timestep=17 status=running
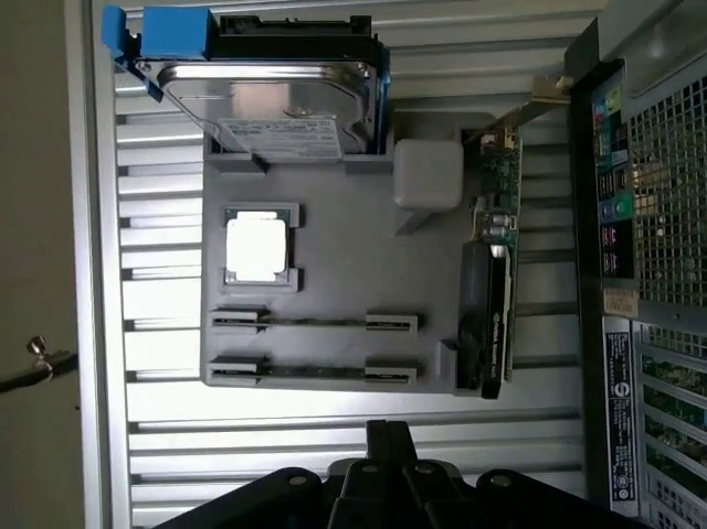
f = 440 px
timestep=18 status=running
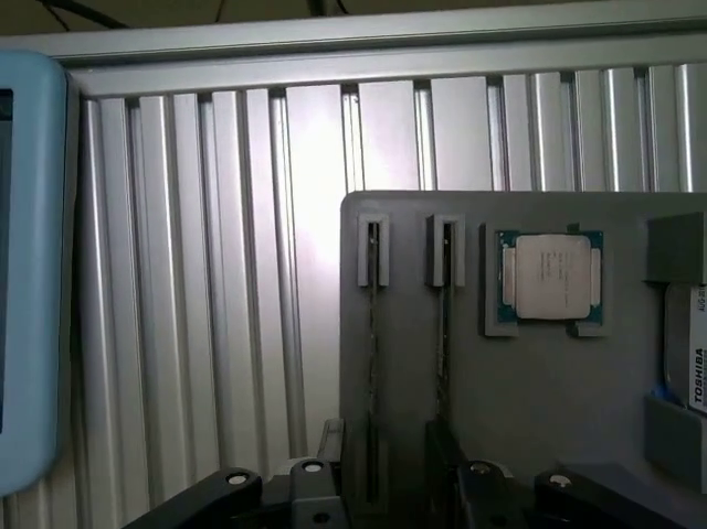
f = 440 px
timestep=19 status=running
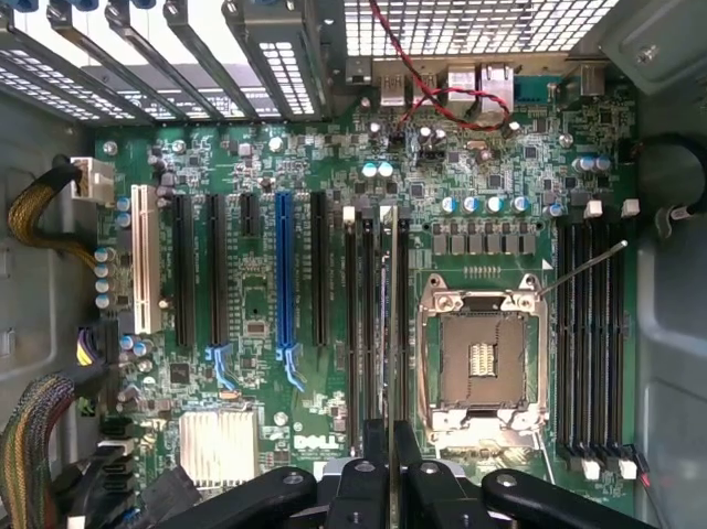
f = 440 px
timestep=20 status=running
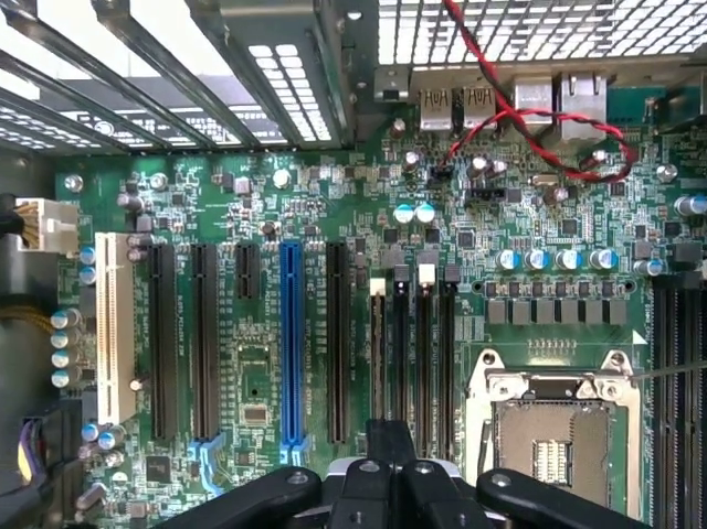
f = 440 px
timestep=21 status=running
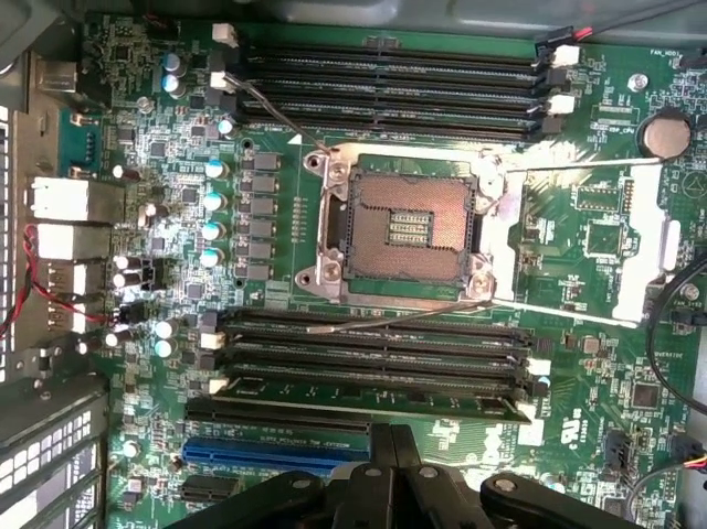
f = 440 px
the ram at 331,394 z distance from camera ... 20 cm
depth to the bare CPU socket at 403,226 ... 21 cm
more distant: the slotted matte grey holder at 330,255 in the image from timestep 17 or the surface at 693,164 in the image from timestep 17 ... The slotted matte grey holder at 330,255 in the image from timestep 17
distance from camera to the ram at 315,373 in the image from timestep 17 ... 31 cm
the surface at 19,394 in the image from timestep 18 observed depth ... 20 cm
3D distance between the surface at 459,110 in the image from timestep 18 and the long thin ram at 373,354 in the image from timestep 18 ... 14 cm
